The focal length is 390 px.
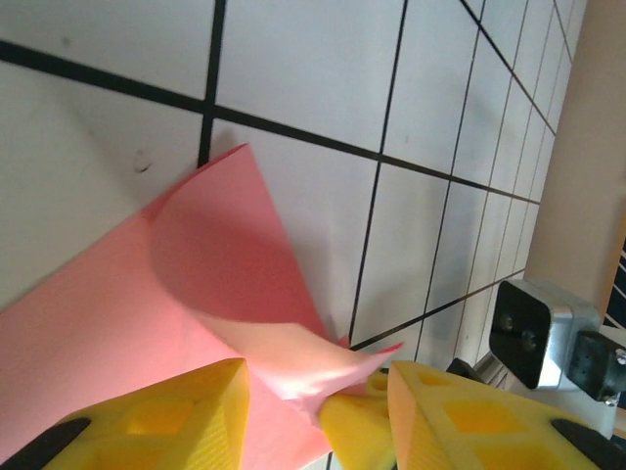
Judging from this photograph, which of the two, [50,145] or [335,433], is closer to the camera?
[50,145]

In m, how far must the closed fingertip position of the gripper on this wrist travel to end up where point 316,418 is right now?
0.10

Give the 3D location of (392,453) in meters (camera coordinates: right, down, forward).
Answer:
(0.032, 0.086, 0.152)

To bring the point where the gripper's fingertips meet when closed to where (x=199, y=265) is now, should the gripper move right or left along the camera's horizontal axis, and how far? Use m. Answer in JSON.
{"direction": "left", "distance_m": 0.036}

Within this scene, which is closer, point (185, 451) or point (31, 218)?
point (185, 451)

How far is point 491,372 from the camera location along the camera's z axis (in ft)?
1.82

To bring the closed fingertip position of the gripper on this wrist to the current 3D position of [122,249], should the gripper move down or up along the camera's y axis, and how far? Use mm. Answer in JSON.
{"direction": "up", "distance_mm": 31}

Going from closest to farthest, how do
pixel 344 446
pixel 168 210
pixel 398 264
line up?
1. pixel 168 210
2. pixel 344 446
3. pixel 398 264

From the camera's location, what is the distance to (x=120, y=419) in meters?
0.06

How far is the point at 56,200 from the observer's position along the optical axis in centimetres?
8.4

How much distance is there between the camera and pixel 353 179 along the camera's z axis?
0.569ft

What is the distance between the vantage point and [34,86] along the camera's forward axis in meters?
0.08

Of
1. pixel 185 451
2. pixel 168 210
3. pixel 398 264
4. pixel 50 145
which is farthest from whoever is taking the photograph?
pixel 398 264

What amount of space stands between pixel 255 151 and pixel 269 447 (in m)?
0.12

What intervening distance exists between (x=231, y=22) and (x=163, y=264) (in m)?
0.07

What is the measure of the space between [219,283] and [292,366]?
4.7cm

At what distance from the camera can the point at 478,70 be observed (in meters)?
0.27

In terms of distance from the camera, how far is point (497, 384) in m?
0.61

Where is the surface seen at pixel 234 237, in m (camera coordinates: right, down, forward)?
(-0.025, 0.000, 0.126)

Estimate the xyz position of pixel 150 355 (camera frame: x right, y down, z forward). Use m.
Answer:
(-0.046, 0.034, 0.111)

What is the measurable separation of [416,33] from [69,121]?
168 millimetres

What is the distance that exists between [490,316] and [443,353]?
154 mm

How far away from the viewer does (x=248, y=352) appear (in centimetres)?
13.8

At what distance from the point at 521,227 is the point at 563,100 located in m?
0.25

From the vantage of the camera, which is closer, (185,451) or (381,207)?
(185,451)

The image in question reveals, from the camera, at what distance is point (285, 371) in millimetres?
148

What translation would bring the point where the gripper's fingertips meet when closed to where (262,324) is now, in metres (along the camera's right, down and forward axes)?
(-0.019, -0.002, 0.048)
